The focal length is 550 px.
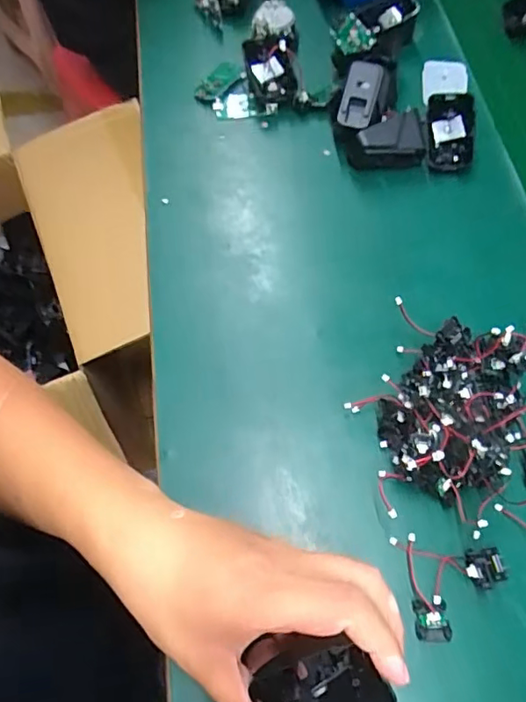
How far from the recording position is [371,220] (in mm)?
487

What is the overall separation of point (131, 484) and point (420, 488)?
0.198m

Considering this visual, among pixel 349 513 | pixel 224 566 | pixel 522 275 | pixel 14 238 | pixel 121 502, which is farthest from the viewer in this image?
pixel 14 238

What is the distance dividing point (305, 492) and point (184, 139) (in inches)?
14.54

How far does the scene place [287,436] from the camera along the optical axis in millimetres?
421

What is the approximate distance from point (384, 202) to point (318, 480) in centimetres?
25.8

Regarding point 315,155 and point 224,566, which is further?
point 315,155

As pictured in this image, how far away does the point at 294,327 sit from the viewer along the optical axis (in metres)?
0.456

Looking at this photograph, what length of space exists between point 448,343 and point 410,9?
375 mm

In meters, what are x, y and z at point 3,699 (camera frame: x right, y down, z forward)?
(-0.121, 0.162, 0.257)

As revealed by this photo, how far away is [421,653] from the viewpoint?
34.3 cm

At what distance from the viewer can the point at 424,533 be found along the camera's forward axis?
37.2 centimetres

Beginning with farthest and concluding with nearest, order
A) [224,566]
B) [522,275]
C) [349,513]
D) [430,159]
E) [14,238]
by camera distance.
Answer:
[14,238] > [430,159] > [522,275] > [349,513] > [224,566]

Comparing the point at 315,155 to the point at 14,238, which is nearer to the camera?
the point at 315,155

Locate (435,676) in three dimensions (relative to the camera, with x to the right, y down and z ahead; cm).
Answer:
(10.8, 20.3, 33.7)

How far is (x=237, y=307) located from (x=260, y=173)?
0.476 feet

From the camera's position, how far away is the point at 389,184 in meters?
0.507

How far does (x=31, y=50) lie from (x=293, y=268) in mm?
1299

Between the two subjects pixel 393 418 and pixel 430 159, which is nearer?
pixel 393 418

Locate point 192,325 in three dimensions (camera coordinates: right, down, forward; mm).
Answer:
(-59, -21, 468)

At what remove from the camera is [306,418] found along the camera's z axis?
1.395ft

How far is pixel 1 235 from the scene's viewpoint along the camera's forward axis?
81.9cm

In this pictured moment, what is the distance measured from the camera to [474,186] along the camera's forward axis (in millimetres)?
498
